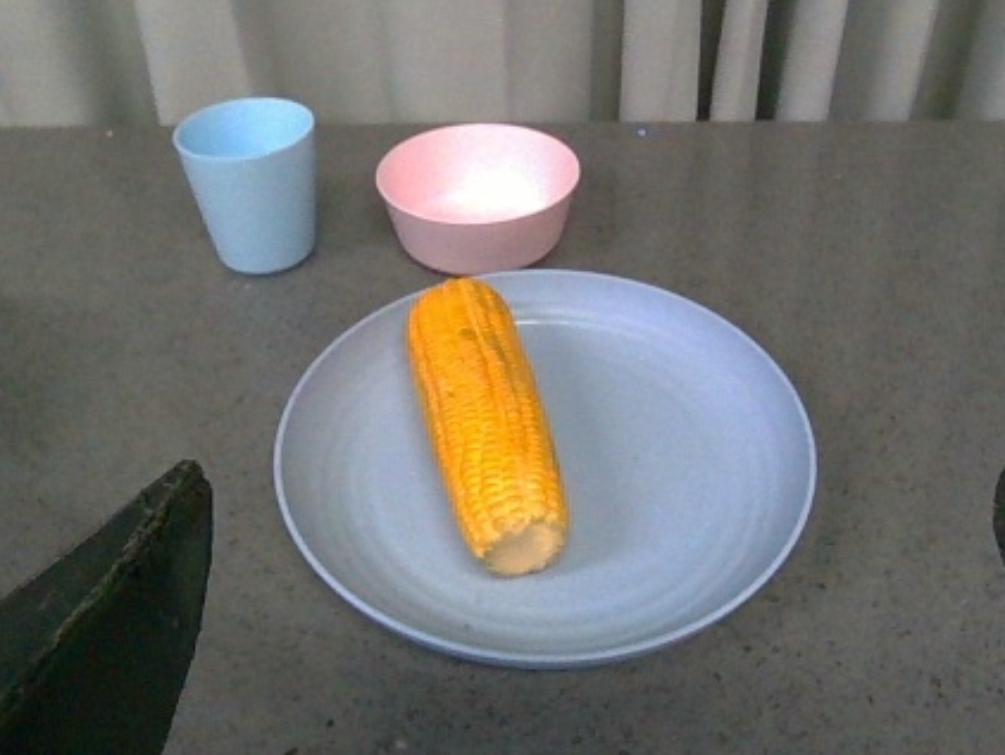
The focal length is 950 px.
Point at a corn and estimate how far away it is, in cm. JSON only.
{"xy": [482, 403], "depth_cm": 37.6}
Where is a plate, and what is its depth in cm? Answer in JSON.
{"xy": [682, 437], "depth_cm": 42.1}
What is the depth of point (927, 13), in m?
0.669
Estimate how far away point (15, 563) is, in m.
0.374
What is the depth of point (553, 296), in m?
0.484
